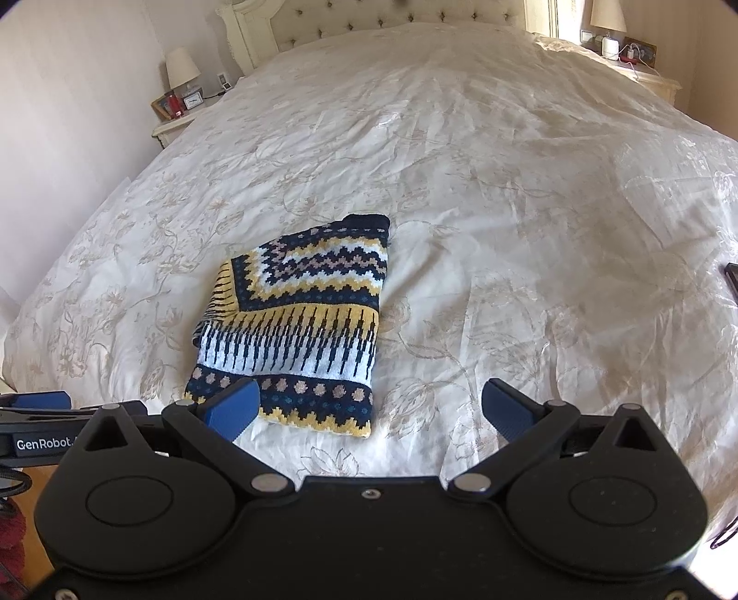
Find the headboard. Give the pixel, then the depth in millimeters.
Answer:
[369,18], 1183 millimeters

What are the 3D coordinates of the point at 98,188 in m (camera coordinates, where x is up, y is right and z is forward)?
(0.561, -1.294, 1.136)

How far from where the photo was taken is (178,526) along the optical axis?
0.134 feet

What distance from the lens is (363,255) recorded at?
0.385 m

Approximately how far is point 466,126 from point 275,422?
0.627 m

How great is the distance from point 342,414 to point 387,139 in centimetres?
53.6

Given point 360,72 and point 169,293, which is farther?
point 360,72

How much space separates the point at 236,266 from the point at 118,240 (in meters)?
0.405

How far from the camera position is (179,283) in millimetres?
454

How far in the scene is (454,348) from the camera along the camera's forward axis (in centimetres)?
32.2

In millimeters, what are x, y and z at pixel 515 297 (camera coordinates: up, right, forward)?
(11, 149, 341)

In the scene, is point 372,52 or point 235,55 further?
point 235,55

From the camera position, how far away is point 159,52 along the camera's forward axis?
1.190 meters

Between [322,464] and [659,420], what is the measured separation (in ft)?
1.005

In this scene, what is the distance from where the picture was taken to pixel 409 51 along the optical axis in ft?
3.333

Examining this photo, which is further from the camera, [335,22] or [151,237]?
[335,22]

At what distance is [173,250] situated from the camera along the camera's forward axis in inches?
19.91

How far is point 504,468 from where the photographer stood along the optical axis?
6.1 centimetres
